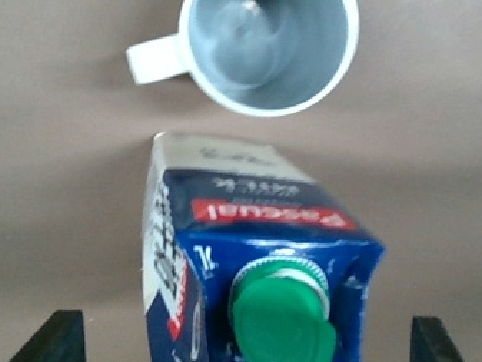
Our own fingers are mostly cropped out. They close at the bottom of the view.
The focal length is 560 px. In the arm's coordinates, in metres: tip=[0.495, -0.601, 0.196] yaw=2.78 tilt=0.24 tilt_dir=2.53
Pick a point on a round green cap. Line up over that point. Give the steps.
Round green cap: pixel (282, 319)
Going straight down, the gripper lands at: (248, 346)
Error right in the picture ≈ 0.008 m
Error up in the picture ≈ 0.012 m
Picture right, in the arm's axes = (cos(yaw), sin(yaw)) = (cos(2.78), sin(2.78)) = (-0.935, 0.354)
Picture up, in the arm's axes = (-sin(yaw), cos(yaw)) = (-0.354, -0.935)
Move = error right × picture right + error up × picture up = 0.008 × (-0.935, 0.354) + 0.012 × (-0.354, -0.935) = (-0.012, -0.008) m
New position = tip + move = (0.495, -0.601) + (-0.012, -0.008) = (0.483, -0.609) m
Distance to move = √((-0.012)² + (-0.008)²) = 0.014 m
Lined up before moving (within 0.02 m)? 0.014 < 0.02, so yes
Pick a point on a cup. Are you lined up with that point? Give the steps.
Cup: pixel (266, 27)
Going straight down, the gripper lands at: (248, 346)
Error right in the picture ≈ 0.048 m
Error up in the picture ≈ 0.102 m
Picture right, in the arm's axes = (cos(yaw), sin(yaw)) = (cos(2.78), sin(2.78)) = (-0.935, 0.354)
Picture up, in the arm's axes = (-sin(yaw), cos(yaw)) = (-0.354, -0.935)
Move = error right × picture right + error up × picture up = 0.048 × (-0.935, 0.354) + 0.102 × (-0.354, -0.935) = (-0.081, -0.078) m
New position = tip + move = (0.495, -0.601) + (-0.081, -0.078) = (0.414, -0.679) m
Distance to move = √((-0.081)² + (-0.078)²) = 0.112 m
Lined up (within 0.02 m)? 0.112 ≥ 0.02, so no
